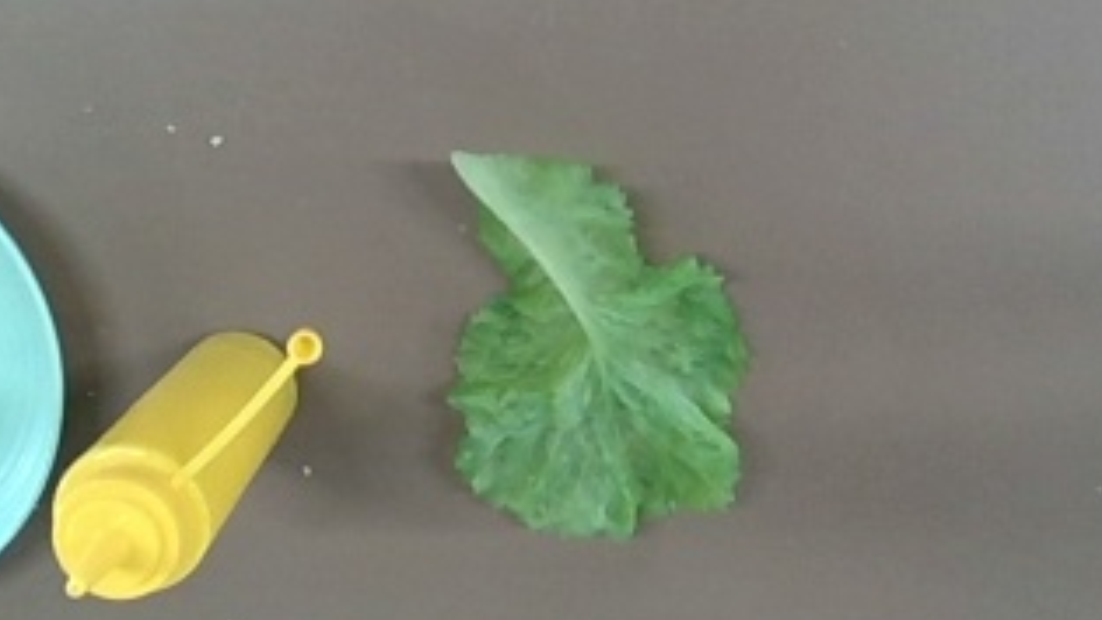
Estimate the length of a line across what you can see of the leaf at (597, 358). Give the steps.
Actual size ≈ 14.1 cm
Edge pixels: (595, 534), (601, 180)
Size in the image = sqrt((601 - 595)^2 + (534 - 180)^2) = 354 px
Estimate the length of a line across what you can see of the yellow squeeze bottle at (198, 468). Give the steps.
Actual size ≈ 4.6 cm
Edge pixels: (134, 404), (233, 503)
Size in the image = sqrt((233 - 134)^2 + (503 - 404)^2) = 140 px
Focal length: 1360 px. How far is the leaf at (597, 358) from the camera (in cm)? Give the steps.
Distance = focal length * actual size / size in the image = 1360 * 14.1 / 354 = 54.2 cm
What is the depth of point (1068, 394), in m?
0.538
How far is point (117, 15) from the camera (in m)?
0.514
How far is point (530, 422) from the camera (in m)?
0.525
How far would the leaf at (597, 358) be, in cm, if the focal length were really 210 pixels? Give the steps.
Distance = focal length * actual size / size in the image = 210 * 14.1 / 354 = 8.4 cm
